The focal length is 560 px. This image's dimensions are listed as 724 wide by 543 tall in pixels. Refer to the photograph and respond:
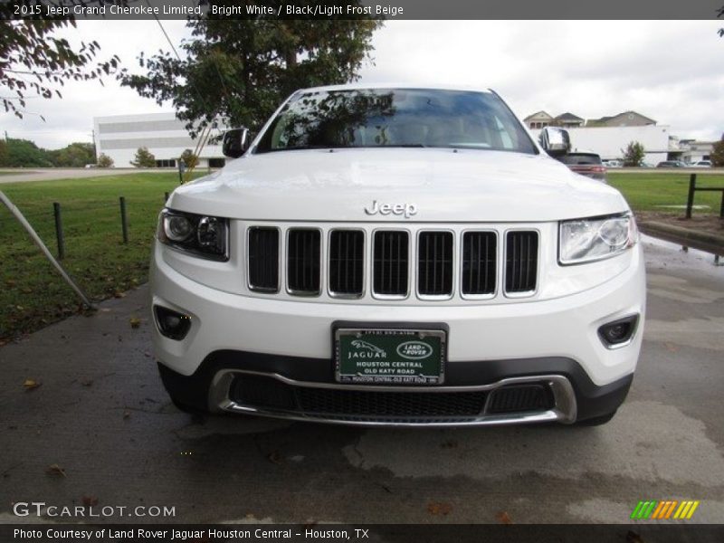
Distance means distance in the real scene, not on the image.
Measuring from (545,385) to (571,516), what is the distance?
0.56m

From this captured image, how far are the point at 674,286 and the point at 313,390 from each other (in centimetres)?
536

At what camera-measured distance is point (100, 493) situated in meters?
2.38

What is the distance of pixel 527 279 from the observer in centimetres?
215

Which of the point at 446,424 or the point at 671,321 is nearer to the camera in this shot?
the point at 446,424

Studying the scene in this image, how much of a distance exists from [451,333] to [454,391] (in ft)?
0.75

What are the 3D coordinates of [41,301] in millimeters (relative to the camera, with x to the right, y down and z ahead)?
(-3100, 293, 5430)

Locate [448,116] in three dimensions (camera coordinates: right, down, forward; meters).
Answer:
(0.55, -0.99, 3.58)

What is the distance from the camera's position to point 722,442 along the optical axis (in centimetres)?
276

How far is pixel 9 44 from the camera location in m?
4.41

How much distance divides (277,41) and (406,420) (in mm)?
9419

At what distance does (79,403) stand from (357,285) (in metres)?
2.05

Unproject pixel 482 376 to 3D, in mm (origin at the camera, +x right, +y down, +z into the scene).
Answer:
(443, 383, 2061)

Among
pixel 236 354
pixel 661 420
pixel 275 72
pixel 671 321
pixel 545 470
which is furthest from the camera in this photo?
pixel 275 72

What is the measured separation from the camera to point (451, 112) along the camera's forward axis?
3.62 m

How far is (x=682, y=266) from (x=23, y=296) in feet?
25.5

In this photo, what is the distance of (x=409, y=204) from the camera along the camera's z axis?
2125 mm

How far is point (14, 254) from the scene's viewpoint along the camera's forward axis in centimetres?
826

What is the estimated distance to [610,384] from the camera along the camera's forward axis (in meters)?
2.22

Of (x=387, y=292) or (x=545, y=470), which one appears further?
(x=545, y=470)

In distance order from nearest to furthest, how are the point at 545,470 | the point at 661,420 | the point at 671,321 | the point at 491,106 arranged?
the point at 545,470
the point at 661,420
the point at 491,106
the point at 671,321

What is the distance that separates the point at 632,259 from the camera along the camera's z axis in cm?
234
